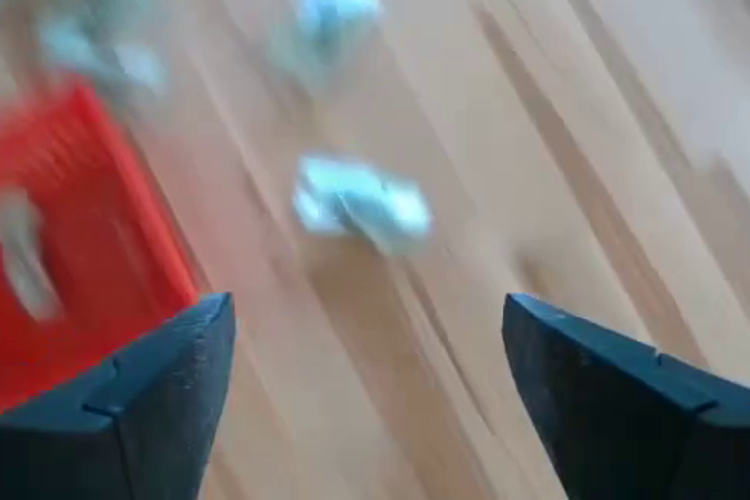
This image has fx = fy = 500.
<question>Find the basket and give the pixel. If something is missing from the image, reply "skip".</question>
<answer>(0, 256)</answer>
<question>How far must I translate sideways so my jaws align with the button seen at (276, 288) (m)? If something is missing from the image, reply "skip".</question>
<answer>skip</answer>
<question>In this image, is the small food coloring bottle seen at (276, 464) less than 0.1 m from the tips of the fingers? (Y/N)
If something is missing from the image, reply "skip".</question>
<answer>skip</answer>
